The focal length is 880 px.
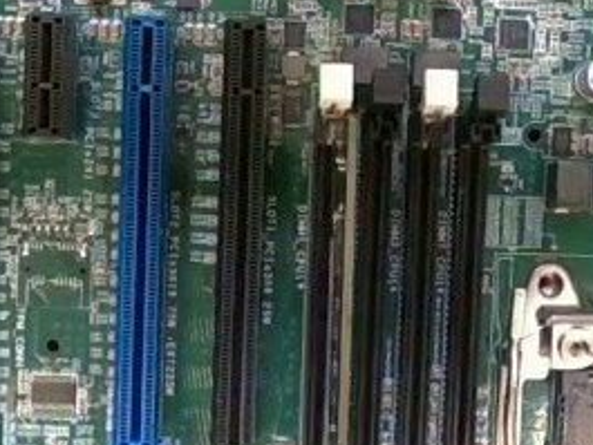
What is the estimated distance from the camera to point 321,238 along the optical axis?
188 millimetres

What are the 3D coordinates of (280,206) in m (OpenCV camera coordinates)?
(-0.003, -0.003, 0.191)

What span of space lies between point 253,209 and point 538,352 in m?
0.069

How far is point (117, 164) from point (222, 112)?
0.026m

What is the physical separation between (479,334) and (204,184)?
0.223 ft

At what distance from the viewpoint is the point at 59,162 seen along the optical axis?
18.8 cm

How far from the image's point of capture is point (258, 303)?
0.617ft

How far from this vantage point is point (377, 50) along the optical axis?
188 millimetres

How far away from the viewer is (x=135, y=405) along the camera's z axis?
183 mm

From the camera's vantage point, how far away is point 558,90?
19.3cm

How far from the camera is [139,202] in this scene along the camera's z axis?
0.180 meters

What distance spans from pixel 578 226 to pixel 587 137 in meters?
0.019

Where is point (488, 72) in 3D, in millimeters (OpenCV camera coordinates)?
(41, -32, 192)

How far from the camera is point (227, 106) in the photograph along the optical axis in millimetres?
181

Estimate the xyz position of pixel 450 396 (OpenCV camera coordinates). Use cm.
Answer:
(3.3, 3.8, 19.0)

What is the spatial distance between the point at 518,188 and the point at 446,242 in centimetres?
2.0

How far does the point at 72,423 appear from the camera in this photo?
0.190m

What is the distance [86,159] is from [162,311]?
0.037 metres
